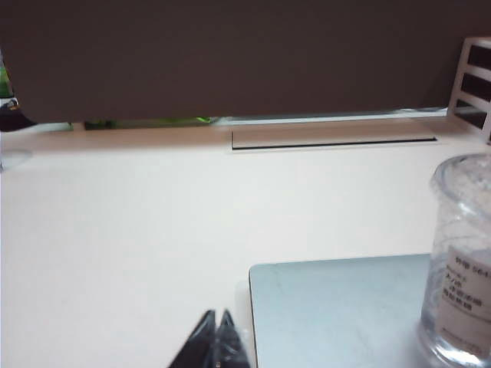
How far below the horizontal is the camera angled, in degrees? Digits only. 28
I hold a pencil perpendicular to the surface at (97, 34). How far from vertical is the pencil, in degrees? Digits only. 88
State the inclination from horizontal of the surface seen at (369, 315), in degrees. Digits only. 1
